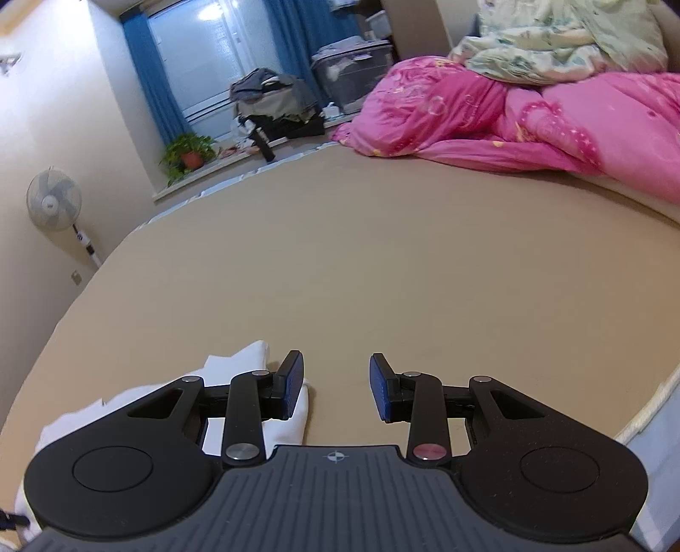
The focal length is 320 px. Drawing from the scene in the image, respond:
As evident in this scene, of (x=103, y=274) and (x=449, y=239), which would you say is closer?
(x=449, y=239)

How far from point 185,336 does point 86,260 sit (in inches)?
80.41

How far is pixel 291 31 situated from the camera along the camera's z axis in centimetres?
194.3

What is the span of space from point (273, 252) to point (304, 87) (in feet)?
6.498

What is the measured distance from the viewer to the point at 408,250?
52.4cm

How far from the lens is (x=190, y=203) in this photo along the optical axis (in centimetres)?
138.9

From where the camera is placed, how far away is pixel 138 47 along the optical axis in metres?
1.647

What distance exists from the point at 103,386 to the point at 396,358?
20.45 inches

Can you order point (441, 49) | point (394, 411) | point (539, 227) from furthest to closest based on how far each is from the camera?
point (441, 49) → point (539, 227) → point (394, 411)

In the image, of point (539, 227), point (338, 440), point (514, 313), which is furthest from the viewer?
point (539, 227)

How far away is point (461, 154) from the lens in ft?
2.509

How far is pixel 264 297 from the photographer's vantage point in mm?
527

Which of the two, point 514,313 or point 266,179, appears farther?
point 266,179

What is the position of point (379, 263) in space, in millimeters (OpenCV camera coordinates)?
(60, -33, 516)

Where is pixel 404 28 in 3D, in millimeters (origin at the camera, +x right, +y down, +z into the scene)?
(418, -1718, 1595)

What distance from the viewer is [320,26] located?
2001 millimetres

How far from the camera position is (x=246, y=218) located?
90.0 cm

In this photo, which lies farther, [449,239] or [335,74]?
[335,74]

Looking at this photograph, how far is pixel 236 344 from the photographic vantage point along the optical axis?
448 millimetres

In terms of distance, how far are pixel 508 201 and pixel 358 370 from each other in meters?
0.472

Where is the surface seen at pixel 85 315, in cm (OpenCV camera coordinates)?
(-79.5, 9.6, 74.2)

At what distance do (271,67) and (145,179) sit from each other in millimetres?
1381

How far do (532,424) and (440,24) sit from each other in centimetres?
245.3
